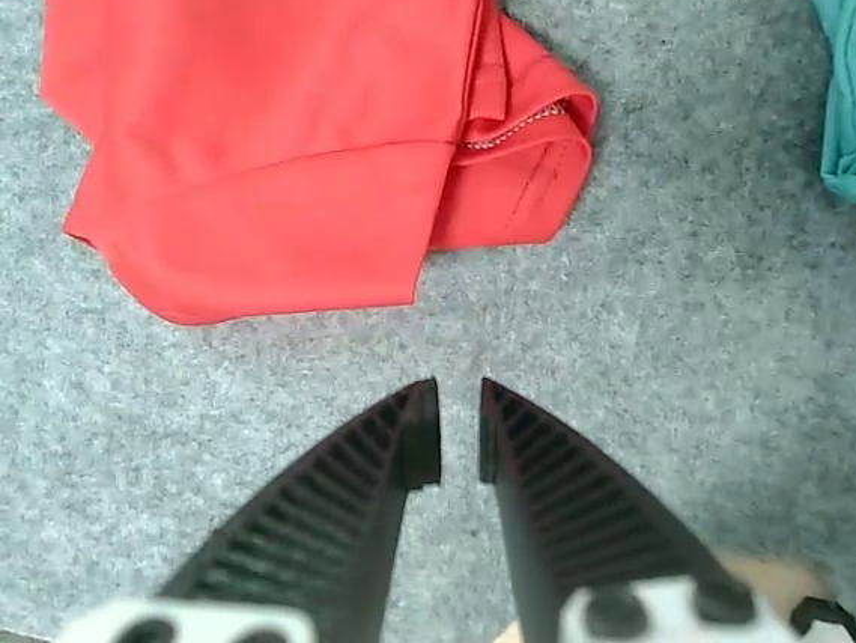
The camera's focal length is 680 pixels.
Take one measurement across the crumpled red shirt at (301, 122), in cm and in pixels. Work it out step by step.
True size ≈ 19.6 cm
Opposite edges: (69, 122), (594, 122)
Size in the image = 594 − 69 = 525 px
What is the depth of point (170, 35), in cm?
21.0
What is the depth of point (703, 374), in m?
0.23
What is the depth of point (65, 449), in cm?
28.0
